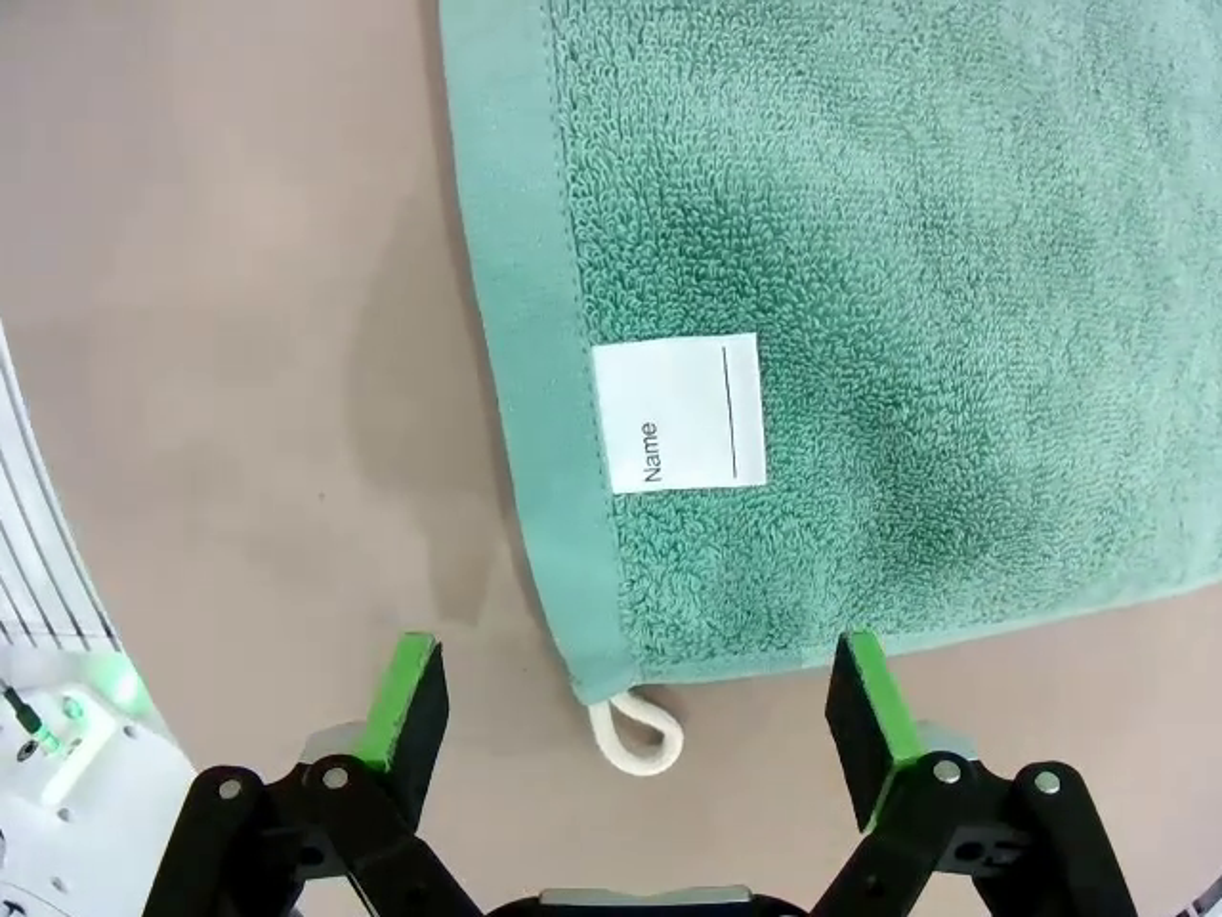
Would a ruler show the white tag as wider than 0.6 inches? Answer yes or no.
Answer: yes
